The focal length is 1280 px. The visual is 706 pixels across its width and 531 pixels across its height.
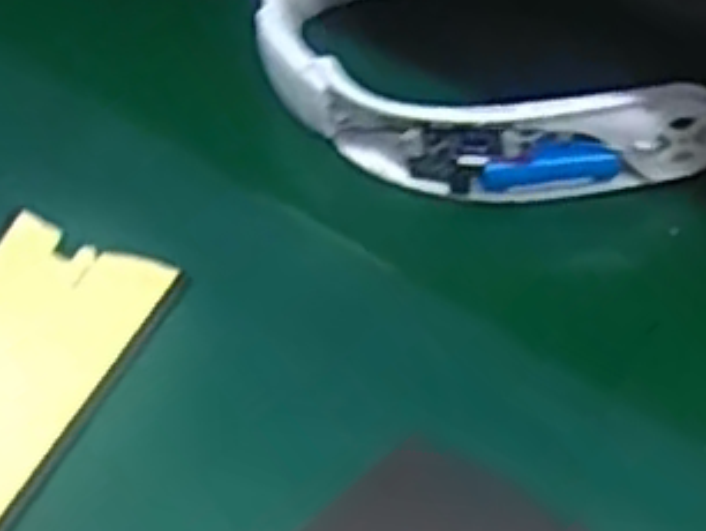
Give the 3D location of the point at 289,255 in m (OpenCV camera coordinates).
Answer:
(-0.026, -0.004, 0.529)

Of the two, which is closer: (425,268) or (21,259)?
(21,259)

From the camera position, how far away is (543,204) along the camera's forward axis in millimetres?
577

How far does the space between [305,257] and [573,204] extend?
0.131 metres

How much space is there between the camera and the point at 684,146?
56.2 centimetres

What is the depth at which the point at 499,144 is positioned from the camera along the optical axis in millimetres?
559

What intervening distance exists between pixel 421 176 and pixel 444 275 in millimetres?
50

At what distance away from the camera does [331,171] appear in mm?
605

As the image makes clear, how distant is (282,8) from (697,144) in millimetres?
223

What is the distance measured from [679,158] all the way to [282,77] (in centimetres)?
19.1

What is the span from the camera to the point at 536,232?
584 millimetres

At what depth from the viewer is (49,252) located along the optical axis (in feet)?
1.792

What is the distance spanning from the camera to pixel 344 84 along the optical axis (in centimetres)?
58.9

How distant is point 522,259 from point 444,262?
0.120ft

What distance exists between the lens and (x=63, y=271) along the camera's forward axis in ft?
1.794

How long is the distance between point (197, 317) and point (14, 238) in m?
0.082

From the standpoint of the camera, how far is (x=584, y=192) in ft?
1.881

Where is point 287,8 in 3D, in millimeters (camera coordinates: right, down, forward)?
(-34, -132, 654)

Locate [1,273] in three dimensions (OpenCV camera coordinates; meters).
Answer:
(-0.142, 0.003, 0.536)
